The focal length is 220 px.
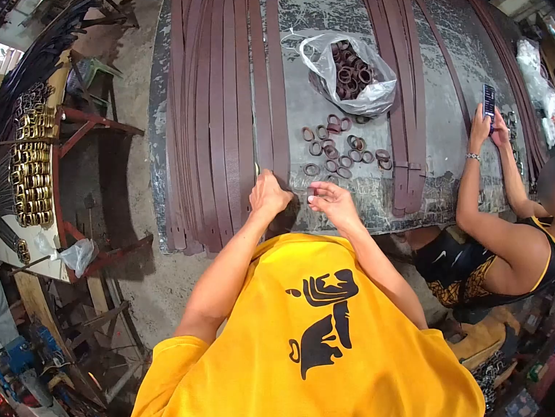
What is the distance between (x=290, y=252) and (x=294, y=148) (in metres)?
0.25

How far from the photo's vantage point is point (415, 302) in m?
0.32

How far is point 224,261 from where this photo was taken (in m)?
0.35

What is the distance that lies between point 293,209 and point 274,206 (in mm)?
115

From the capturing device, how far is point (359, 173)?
1.679 ft

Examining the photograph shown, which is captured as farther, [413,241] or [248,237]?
[413,241]

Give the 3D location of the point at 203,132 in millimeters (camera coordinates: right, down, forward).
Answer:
(-179, -184, 495)

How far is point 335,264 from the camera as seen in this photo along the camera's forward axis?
344 millimetres

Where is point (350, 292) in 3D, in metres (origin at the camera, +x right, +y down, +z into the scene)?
(0.099, 0.113, 0.275)

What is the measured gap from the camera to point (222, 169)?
50.5 cm

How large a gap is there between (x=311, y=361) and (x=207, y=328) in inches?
6.59

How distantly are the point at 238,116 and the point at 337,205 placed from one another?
1.014ft

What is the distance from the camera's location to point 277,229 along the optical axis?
531 mm

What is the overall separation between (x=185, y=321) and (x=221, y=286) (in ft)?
0.26

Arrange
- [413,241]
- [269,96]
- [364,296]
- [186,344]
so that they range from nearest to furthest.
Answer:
[186,344] < [364,296] < [269,96] < [413,241]

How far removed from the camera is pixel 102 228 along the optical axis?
129.2 centimetres

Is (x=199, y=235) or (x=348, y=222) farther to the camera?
(x=199, y=235)

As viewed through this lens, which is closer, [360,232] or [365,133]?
[360,232]

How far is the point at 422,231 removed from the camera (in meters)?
0.66

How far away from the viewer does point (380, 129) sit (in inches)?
19.65

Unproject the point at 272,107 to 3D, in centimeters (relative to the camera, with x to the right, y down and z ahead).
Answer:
(-1.1, -24.3, 50.2)

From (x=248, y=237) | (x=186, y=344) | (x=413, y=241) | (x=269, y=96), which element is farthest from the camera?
(x=413, y=241)

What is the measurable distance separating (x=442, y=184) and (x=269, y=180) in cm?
48.5
